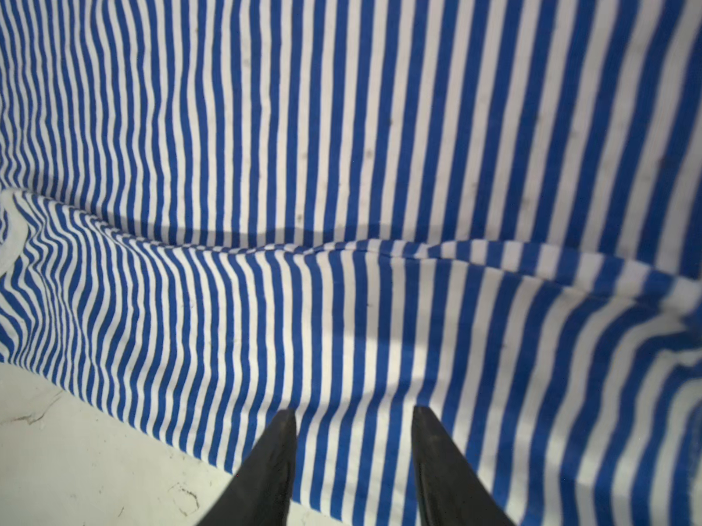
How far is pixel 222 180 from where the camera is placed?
0.137 meters

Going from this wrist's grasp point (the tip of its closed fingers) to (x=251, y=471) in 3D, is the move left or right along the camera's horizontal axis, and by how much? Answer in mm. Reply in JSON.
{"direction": "left", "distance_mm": 22}

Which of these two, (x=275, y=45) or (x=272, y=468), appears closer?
(x=272, y=468)

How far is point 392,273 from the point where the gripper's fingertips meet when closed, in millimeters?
51

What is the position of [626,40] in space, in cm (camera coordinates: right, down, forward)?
(7.7, -5.9, 8.1)

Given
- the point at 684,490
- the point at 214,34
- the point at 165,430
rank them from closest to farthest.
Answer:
the point at 684,490 < the point at 214,34 < the point at 165,430

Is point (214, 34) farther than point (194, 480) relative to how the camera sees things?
No

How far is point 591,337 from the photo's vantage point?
0.315ft

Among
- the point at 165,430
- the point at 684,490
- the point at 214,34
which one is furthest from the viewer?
the point at 165,430

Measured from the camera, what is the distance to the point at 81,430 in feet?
0.707

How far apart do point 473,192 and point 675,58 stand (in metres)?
0.059

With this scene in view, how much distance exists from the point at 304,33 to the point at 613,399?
0.162 m

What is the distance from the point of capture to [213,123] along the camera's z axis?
0.133m

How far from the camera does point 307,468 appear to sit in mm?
142

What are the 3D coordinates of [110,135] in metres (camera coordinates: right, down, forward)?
(-0.129, -0.064, 0.156)

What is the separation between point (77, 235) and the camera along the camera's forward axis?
17.8 cm

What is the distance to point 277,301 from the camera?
0.136 metres

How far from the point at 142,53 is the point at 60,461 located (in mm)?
286

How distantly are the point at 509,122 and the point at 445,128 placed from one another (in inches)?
0.78

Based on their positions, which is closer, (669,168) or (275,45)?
(669,168)

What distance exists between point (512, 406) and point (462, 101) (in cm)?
10.2

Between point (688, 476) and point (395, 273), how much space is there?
108 mm

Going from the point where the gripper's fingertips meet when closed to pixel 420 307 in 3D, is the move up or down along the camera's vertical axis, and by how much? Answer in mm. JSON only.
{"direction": "up", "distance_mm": 32}

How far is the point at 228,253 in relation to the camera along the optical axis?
140 mm

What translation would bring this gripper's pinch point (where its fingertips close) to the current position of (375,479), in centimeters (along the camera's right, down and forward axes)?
(1.2, 4.1, 3.7)

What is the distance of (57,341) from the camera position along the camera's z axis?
0.207 meters

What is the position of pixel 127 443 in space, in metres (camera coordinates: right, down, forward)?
(-0.147, 0.111, 0.198)
